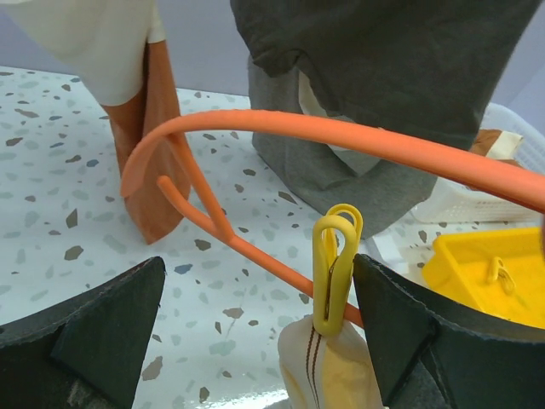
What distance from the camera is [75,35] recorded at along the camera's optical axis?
0.190 metres

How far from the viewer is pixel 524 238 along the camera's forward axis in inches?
18.90

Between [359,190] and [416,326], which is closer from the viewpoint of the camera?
[416,326]

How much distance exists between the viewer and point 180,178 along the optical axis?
11.48 inches

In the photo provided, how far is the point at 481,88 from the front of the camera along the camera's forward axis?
22.5 centimetres

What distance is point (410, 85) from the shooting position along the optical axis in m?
0.260

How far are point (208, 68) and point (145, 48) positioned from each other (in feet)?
1.316

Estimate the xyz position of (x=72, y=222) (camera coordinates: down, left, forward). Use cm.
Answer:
(1.7, 22.2, 35.6)

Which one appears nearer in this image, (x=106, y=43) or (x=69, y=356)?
(x=69, y=356)

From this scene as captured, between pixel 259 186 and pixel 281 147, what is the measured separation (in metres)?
0.062

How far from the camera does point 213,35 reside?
53.1cm

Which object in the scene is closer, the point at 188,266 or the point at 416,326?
the point at 416,326

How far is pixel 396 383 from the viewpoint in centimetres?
9.9

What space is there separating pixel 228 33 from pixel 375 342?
54.2cm

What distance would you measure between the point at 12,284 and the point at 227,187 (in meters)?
0.253

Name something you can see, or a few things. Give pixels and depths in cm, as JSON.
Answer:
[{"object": "yellow clip", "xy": [334, 273], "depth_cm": 13.4}]

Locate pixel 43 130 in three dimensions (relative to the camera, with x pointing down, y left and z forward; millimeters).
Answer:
(-101, 309, 432)

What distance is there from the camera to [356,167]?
1.362 ft
